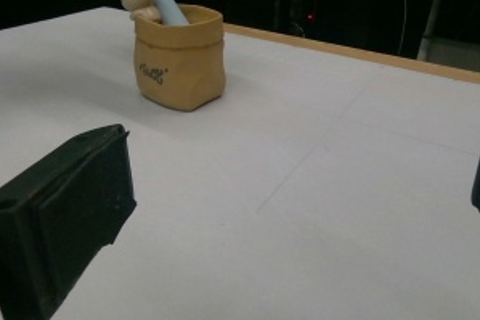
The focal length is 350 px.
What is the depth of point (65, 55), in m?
0.418
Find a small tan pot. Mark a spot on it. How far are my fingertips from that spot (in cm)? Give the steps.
Where the fingertips would meet: at (299, 147), depth ≈ 11.2 cm
Small tan pot: at (178, 50), depth ≈ 28.1 cm
Forward = object depth - fingertip depth = 28.1 - 11.2 = 16.9 cm
Right of the fingertips ≈ -8.4 cm
Down from the fingertips ≈ -6.8 cm
Total distance = sqrt(forward^2 + right^2 + down^2) = sqrt(16.9^2 + (-8.4)^2 + (-6.8)^2) = 20.1 cm
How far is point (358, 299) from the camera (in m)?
0.164
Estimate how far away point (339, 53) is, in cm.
47.7
